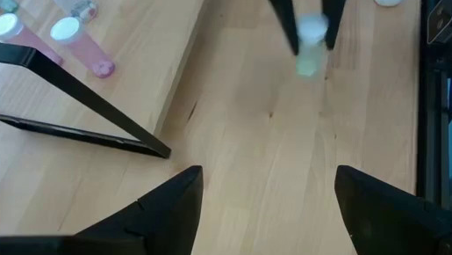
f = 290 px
For a straight-on approach to the black frame rail seen at <22, 55>, what lateral and vertical repositioning does the gripper need first? (in meters) A rough figure will do. Digits only. Use signs: + is right and up.
(-0.12, +0.04)
For a straight-on approach to the white bottle seen at <312, 23>, what lateral and vertical repositioning does the gripper need first? (in meters) A rough figure will do. Digits only. Count right and up as positive.
(+0.05, +0.06)
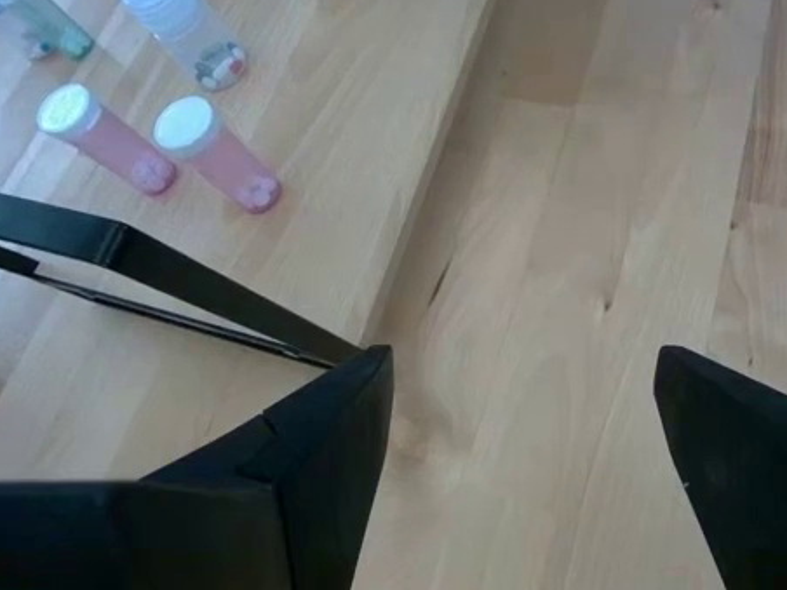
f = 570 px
For a straight-on approach to the pink bottle seen at <73, 119>, what lateral and vertical repositioning does the gripper need first? (in meters) A rough figure will do. Digits only. Count right and up as positive.
(-0.19, +0.04)
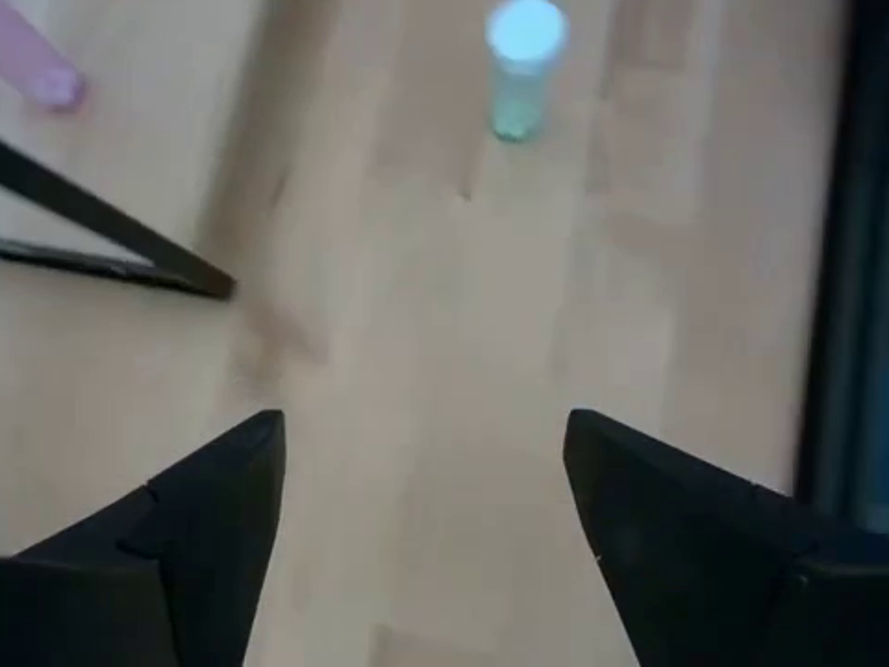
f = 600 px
For a straight-on approach to the white-topped bottle seen at <517, 47>, what lateral and vertical repositioning does the gripper need first? (in meters) A rough figure will do. Digits only. Positive means right and up.
(+0.04, +0.08)
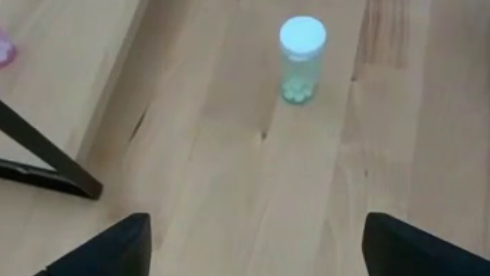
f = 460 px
For a straight-on approach to the white-topped bottle seen at <302, 34>, what lateral and vertical repositioning does the gripper need first? (in meters) A rough figure will do. Digits only. Count right and up as positive.
(+0.04, +0.03)
